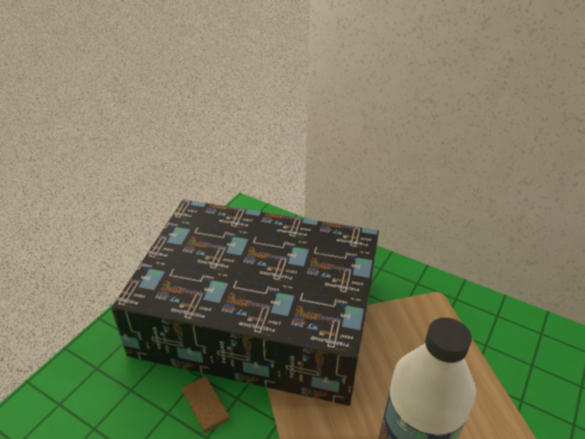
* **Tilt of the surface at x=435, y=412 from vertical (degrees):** 25
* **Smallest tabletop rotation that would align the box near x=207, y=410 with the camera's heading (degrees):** 33
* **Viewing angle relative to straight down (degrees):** 50
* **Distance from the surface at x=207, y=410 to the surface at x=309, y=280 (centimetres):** 17.0
